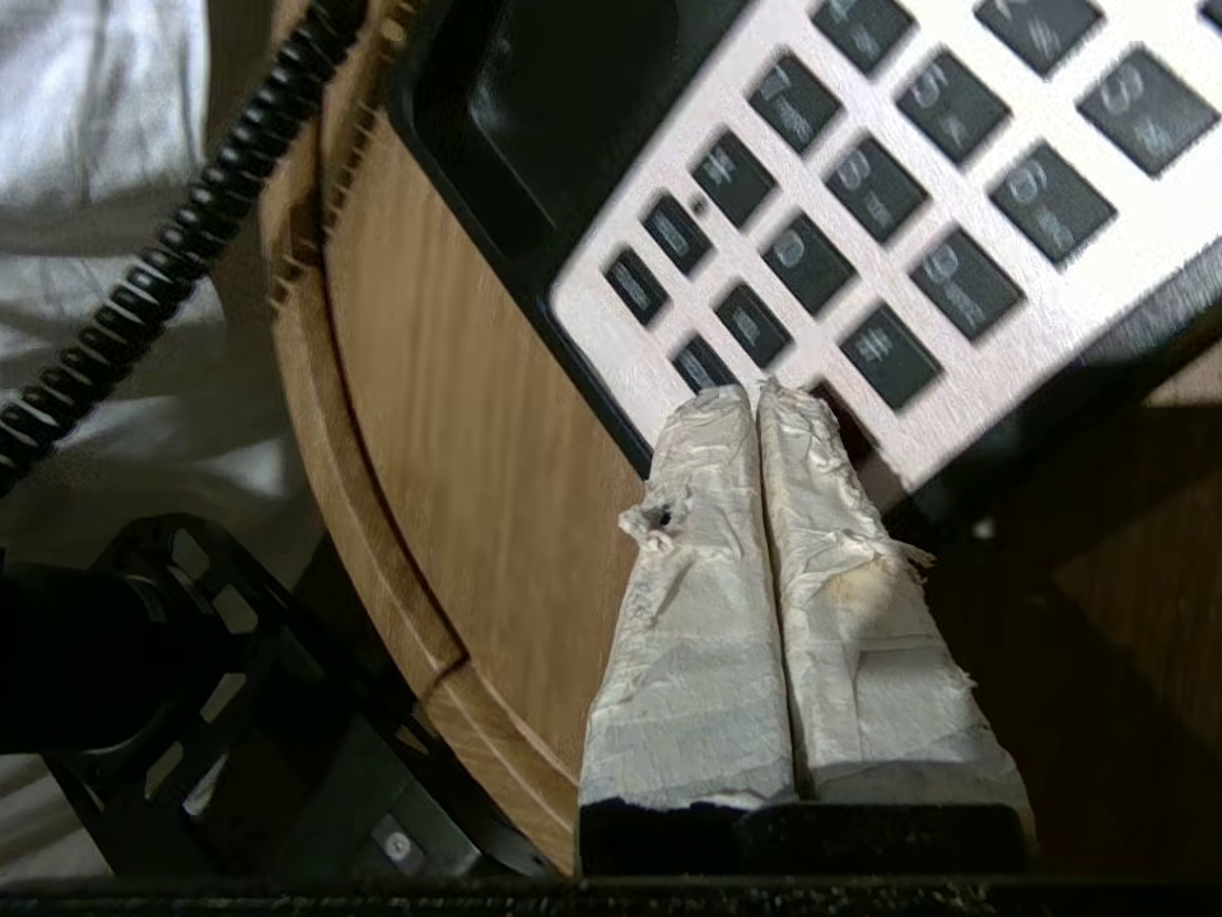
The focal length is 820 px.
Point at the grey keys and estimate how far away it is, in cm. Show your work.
Location: (868, 192)
Edge pixels: (843, 158), (905, 219)
Size in the image = √((905 − 843)² + (219 − 158)²) = 87 px
Physical size ≈ 1.4 cm
Distance from the camera = focal length × physical size ÷ size in the image = 820 × 1.4 ÷ 87 = 13.2 cm
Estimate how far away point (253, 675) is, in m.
0.42
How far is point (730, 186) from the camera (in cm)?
13.8
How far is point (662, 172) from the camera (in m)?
0.14
